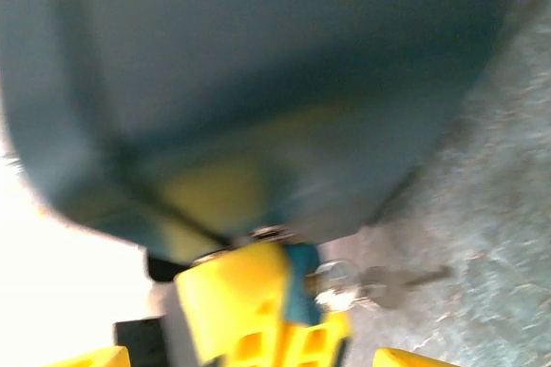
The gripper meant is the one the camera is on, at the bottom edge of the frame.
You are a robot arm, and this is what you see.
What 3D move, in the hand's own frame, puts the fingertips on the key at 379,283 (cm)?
7.0 right, 4.5 down, 10.0 forward
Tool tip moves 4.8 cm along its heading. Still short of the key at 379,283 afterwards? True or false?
true
